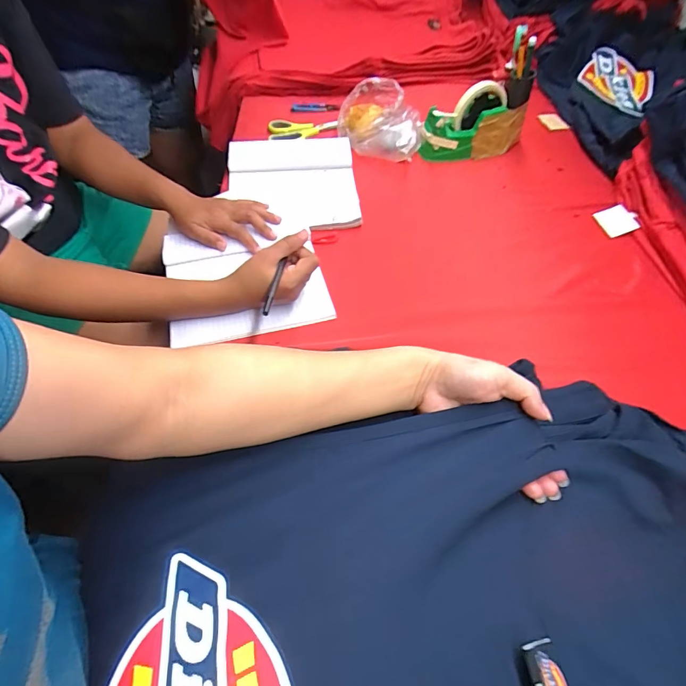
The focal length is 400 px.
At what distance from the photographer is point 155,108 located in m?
1.038

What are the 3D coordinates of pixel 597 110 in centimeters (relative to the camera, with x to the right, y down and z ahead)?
(49.3, -44.8, 77.3)

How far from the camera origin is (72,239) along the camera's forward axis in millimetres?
636

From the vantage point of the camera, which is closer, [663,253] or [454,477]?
[454,477]

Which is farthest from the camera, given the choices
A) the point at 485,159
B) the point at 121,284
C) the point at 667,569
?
the point at 485,159

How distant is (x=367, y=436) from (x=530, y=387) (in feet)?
0.465

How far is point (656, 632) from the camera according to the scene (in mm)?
269

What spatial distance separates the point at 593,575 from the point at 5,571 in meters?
0.357

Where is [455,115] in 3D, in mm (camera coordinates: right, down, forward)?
(190, -384, 674)

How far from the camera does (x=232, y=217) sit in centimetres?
55.0

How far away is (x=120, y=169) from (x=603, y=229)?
735 mm

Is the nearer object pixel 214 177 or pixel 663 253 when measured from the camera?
pixel 663 253

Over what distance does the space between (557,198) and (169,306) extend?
2.043ft

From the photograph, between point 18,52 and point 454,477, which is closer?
point 454,477

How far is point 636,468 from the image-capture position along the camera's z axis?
1.102 ft

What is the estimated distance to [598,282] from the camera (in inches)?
21.93

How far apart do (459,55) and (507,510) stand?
0.953m

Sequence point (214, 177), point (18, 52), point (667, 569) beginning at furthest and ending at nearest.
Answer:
point (214, 177)
point (18, 52)
point (667, 569)

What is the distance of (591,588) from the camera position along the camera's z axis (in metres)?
0.283

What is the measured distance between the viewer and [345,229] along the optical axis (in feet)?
1.960

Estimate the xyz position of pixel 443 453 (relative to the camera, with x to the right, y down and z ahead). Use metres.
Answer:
(0.084, 0.092, 0.332)

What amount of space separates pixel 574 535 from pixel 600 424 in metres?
0.120

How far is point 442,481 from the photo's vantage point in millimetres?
322
